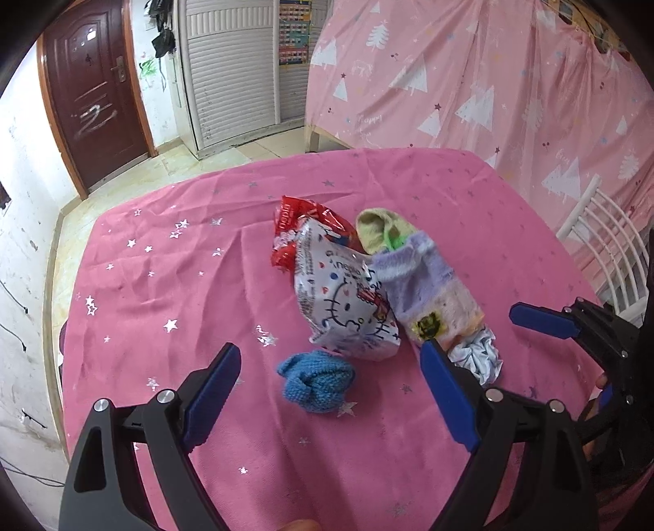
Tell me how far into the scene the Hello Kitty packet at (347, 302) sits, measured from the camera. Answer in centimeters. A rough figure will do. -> 13 cm
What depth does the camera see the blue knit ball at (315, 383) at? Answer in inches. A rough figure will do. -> 4 in
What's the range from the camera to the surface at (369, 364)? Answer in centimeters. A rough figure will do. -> 14 cm
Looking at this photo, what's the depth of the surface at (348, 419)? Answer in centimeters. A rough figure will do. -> 12 cm
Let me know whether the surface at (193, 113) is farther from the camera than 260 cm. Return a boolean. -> false
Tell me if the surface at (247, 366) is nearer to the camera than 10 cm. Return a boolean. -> false
